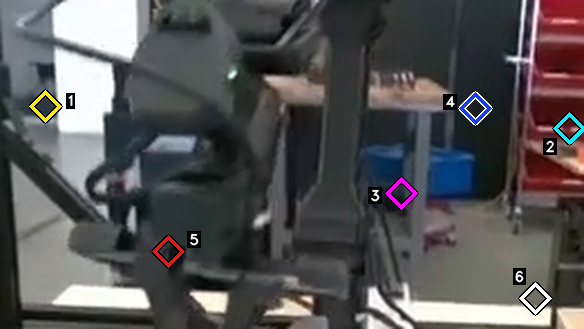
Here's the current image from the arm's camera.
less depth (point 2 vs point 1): Point 2.
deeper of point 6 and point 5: Point 6.
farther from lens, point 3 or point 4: Point 4.
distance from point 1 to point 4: 2.96 m.
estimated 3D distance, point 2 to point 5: 3.84 m.
